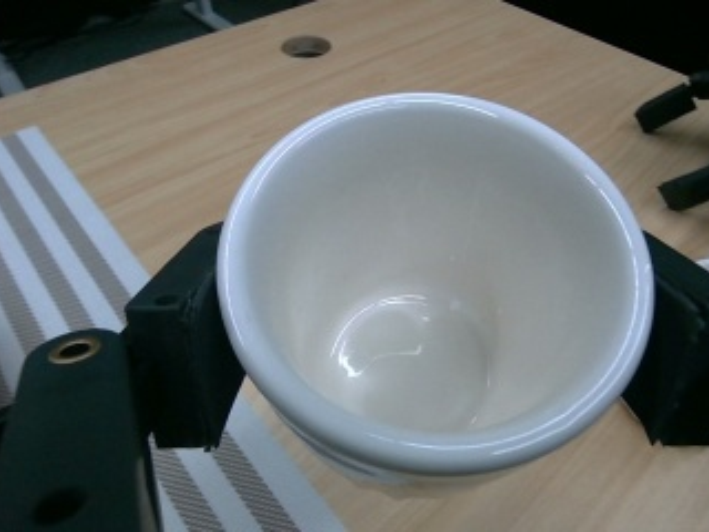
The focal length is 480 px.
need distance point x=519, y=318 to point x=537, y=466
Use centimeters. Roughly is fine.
They're about 14 centimeters apart.
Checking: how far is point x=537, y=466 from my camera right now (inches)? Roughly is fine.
Around 8 inches.
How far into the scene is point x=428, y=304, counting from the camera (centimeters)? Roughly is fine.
That's 12 centimeters.
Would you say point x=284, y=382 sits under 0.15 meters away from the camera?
yes
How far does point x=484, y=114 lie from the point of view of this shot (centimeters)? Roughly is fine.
It's 9 centimeters away.
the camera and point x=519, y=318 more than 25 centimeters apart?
no
